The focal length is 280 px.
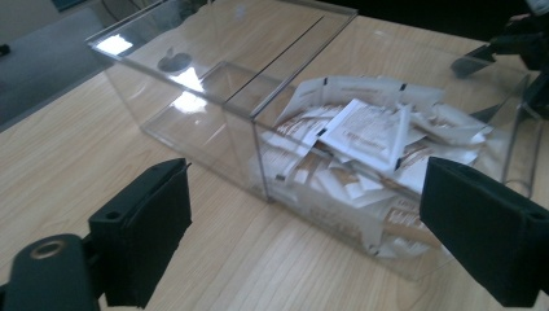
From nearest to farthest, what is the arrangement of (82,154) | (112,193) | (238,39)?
(112,193) < (82,154) < (238,39)

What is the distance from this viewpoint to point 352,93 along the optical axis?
257mm

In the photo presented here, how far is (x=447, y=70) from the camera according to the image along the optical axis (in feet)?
0.747

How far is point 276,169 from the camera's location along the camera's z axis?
0.731 feet

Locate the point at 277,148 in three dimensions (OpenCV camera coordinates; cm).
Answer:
(0.2, -0.6, 23.2)

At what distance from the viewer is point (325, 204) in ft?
0.667

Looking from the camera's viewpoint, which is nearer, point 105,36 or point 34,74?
point 105,36

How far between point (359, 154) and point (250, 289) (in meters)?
0.129

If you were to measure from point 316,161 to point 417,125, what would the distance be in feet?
0.270

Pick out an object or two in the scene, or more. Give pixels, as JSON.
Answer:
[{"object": "clear box", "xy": [259, 122]}]

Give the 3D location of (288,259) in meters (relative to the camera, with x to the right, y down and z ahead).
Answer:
(0.011, 0.083, 0.224)

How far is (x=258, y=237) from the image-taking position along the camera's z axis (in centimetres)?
23.7

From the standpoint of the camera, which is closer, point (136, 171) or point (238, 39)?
point (136, 171)

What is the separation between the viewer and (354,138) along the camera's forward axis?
0.690 feet

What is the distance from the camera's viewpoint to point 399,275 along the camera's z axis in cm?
21.1

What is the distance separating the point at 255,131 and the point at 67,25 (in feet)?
7.572

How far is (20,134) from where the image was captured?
0.340 metres
